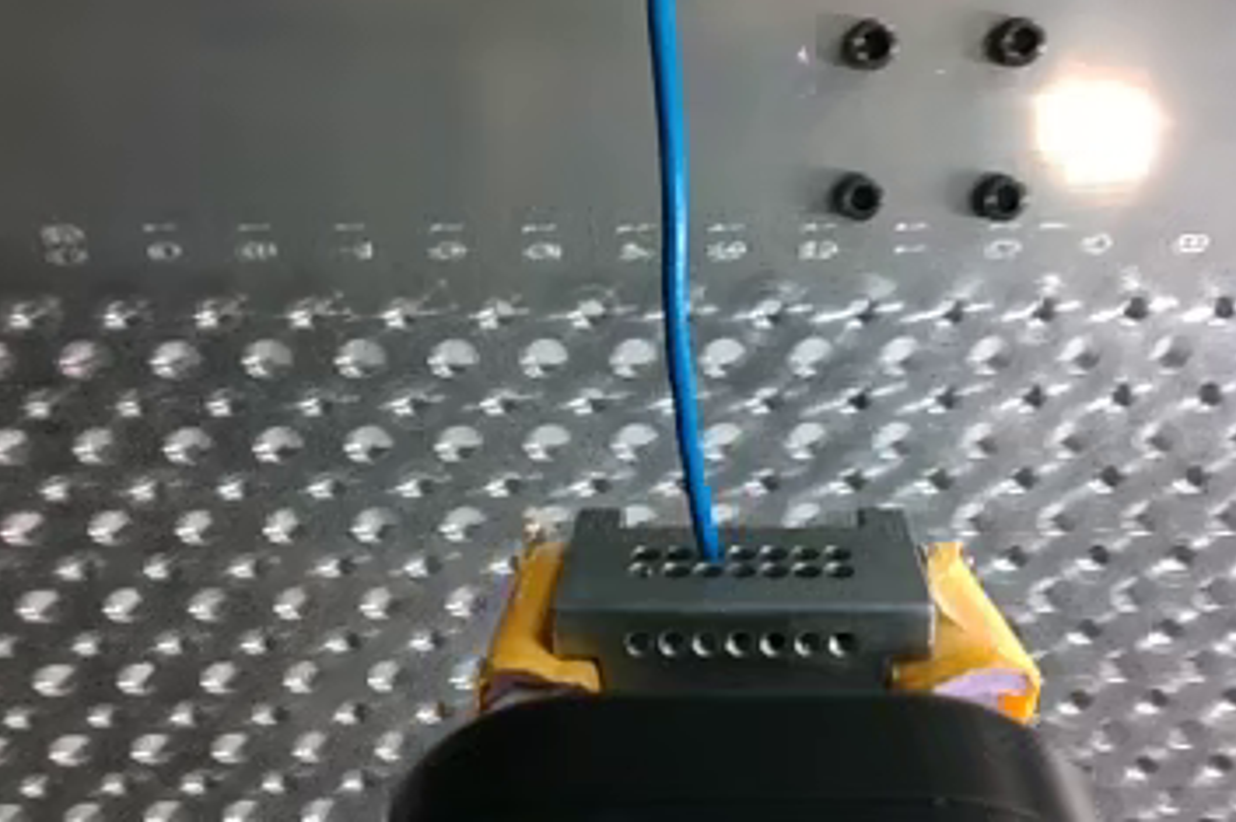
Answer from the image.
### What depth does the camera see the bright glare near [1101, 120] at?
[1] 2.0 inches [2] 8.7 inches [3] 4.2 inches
[2]

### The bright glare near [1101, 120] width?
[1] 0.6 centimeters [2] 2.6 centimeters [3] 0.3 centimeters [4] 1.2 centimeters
[2]

